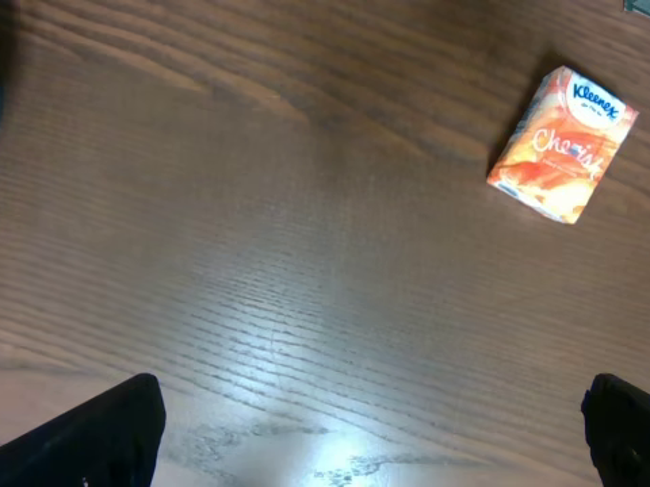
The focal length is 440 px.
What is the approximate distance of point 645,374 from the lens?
27.2 cm

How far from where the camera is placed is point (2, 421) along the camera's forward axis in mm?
282

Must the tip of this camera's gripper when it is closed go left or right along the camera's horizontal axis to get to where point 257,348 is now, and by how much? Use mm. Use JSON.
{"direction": "left", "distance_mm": 49}

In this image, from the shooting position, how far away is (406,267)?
0.881ft

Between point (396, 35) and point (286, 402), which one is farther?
point (286, 402)

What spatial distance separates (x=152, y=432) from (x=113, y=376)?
20.5cm

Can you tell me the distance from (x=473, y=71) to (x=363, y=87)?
0.067 meters

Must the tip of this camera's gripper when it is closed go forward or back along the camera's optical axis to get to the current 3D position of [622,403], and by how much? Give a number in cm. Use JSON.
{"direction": "back", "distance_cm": 2.1}

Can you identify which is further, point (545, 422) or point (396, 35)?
point (545, 422)

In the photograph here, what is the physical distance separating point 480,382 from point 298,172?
0.575 ft

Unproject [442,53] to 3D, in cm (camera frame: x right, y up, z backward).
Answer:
(7.0, 11.4, -25.6)

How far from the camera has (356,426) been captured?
0.913 ft

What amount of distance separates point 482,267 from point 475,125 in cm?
8.8

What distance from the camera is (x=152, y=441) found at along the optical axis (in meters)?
0.099

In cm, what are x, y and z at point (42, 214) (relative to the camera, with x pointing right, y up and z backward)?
(-16.2, 1.7, -27.0)

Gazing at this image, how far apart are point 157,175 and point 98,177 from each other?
0.111ft

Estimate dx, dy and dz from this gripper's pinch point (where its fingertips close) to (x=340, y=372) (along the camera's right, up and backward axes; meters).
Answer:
(0.002, -0.047, -0.181)

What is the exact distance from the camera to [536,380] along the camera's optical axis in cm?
27.4

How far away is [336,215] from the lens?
0.266 meters

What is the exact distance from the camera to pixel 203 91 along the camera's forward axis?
26.2 centimetres

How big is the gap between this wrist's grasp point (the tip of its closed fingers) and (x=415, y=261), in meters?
0.181

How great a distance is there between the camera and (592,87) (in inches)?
8.88

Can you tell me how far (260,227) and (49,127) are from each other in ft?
0.431

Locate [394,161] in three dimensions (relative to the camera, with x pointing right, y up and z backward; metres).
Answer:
(0.042, 0.049, -0.263)
